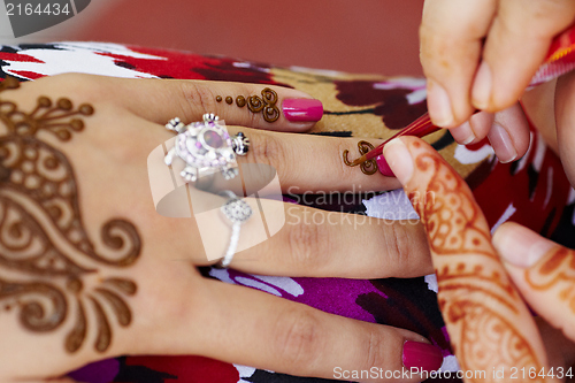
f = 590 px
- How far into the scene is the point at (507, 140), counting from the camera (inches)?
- Looks like 7.8 inches.
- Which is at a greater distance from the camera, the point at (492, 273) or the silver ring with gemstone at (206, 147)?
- It would be the silver ring with gemstone at (206, 147).
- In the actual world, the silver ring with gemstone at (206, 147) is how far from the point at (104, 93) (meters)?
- That's roughly 0.036 meters.
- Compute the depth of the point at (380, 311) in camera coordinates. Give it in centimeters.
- Depth: 18.6 centimeters.
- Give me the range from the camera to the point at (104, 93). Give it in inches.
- Approximately 7.1 inches.
